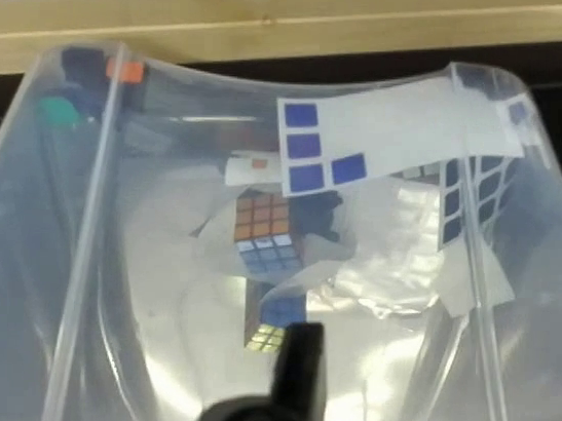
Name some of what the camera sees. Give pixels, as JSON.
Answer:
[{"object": "bin", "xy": [335, 241]}]

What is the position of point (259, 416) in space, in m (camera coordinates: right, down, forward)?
(-0.003, 0.031, 0.114)

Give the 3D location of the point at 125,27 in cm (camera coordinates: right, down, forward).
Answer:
(-7.6, -9.1, 40.2)

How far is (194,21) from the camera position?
1.311 feet

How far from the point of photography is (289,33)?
0.395 meters

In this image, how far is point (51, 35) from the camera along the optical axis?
405 millimetres

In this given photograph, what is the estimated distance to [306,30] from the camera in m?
0.393

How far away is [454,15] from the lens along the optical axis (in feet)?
1.255

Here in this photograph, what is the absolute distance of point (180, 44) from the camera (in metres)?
0.401

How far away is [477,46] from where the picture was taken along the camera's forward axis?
39.2 cm

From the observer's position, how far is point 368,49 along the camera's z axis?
396 millimetres
